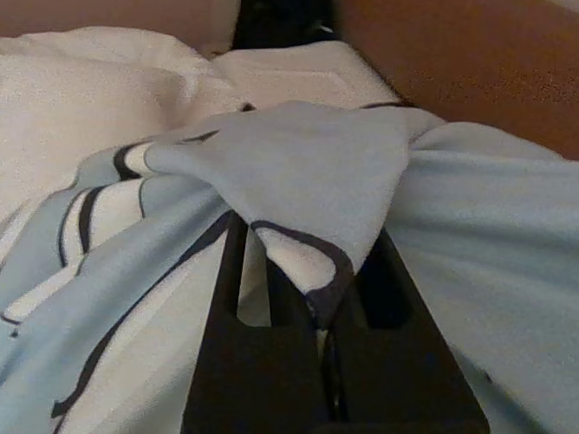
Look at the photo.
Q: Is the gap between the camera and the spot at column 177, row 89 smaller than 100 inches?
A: Yes
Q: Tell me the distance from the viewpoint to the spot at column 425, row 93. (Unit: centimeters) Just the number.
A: 115.2
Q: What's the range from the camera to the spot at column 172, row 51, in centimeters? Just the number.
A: 146.7
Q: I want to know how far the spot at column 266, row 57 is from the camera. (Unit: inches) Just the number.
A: 59.3
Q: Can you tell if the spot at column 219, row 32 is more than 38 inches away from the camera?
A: Yes
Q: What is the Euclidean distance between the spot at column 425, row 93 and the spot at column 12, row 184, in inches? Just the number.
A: 31.1
